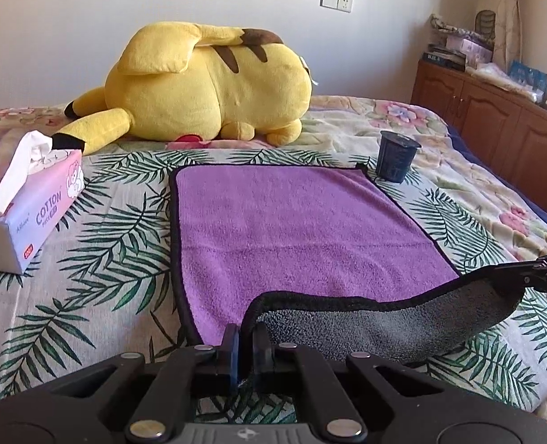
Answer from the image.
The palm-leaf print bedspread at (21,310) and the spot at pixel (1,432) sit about 198 mm from each other.
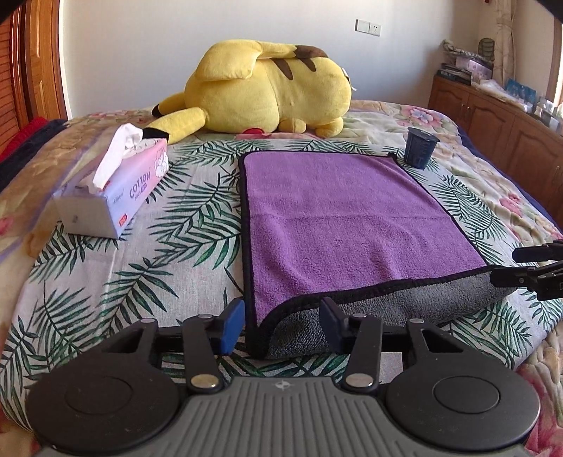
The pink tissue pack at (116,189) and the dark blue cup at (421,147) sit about 469 mm from each other.
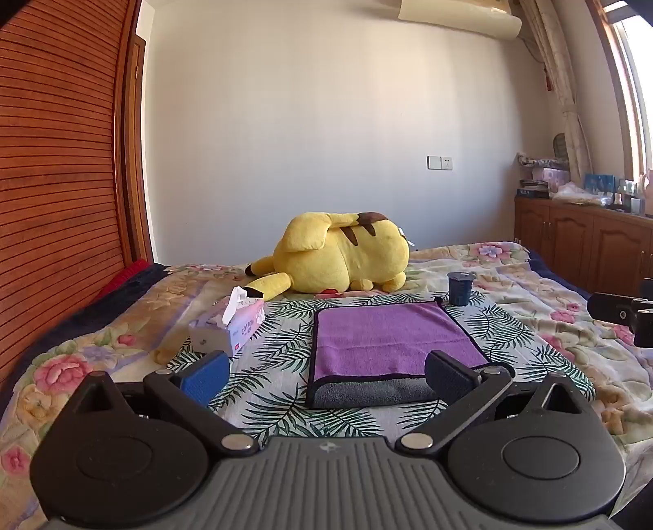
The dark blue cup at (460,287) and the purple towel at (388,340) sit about 241 mm from each other.
